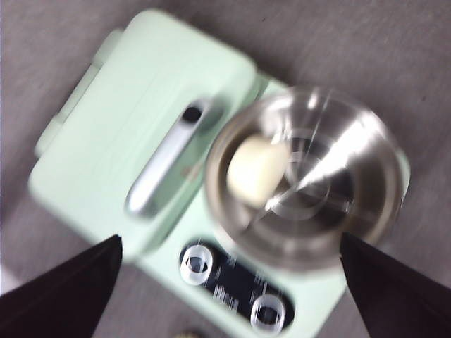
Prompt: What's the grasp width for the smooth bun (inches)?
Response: 1.8

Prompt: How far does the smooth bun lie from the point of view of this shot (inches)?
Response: 10.1

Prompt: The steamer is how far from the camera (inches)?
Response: 10.3

